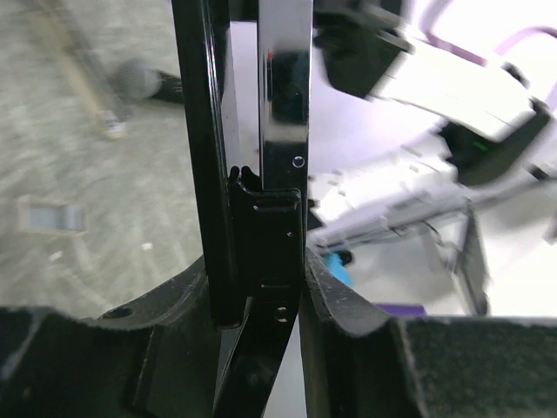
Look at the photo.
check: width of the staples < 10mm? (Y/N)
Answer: N
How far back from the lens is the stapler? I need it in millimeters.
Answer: approx. 97mm
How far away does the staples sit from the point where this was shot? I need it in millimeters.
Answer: approx. 310mm
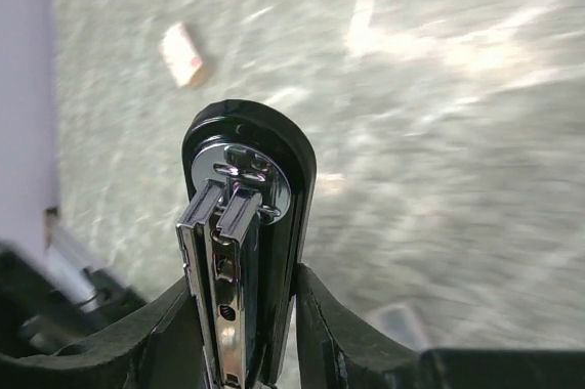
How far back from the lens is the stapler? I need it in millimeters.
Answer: approx. 98mm
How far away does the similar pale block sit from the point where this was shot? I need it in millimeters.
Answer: approx. 379mm
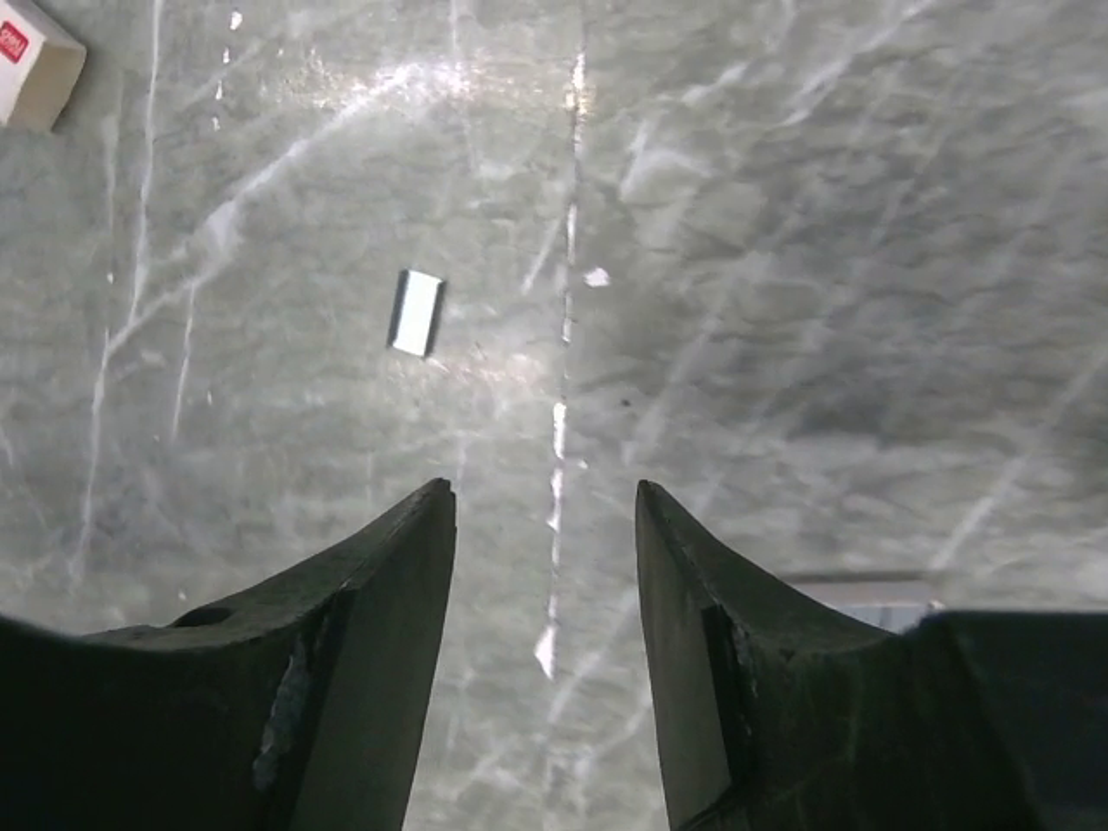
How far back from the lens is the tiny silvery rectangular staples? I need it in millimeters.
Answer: approx. 216mm
